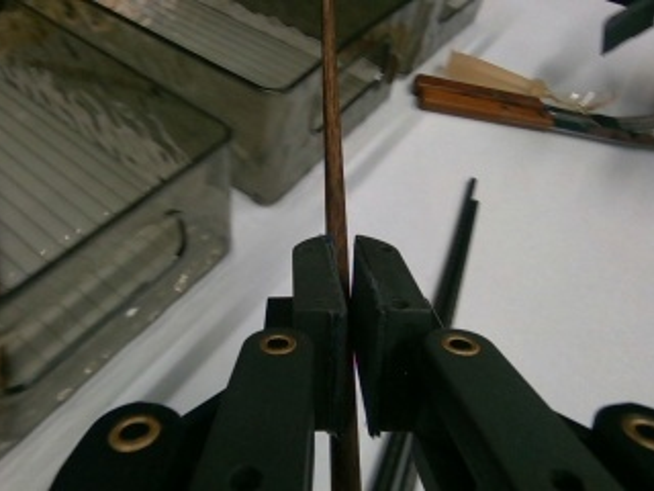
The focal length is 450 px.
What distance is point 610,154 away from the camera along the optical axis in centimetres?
33.3

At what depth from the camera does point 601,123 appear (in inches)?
13.53

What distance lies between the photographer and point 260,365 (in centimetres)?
6.5

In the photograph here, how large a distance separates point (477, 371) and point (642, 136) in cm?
36.2

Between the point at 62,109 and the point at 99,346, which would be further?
the point at 62,109

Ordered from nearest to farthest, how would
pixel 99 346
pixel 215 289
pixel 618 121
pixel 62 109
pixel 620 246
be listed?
pixel 99 346 → pixel 215 289 → pixel 62 109 → pixel 620 246 → pixel 618 121

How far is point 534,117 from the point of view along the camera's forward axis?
33.0 centimetres

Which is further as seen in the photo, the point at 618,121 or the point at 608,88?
the point at 608,88

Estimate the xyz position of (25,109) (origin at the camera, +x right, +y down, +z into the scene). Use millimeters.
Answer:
(-193, -87, 271)

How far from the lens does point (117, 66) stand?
0.643 ft

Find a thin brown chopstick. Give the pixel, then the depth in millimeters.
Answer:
(334, 134), 130 millimeters

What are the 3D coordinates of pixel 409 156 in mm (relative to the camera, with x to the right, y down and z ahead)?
(55, -60, 301)

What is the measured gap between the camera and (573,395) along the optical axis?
0.714ft

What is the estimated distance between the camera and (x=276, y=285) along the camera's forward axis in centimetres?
22.8

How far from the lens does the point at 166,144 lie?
212mm

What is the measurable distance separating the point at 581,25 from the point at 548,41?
0.203 feet

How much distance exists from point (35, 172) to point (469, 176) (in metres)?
0.265

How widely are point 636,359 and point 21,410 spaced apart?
0.925 feet
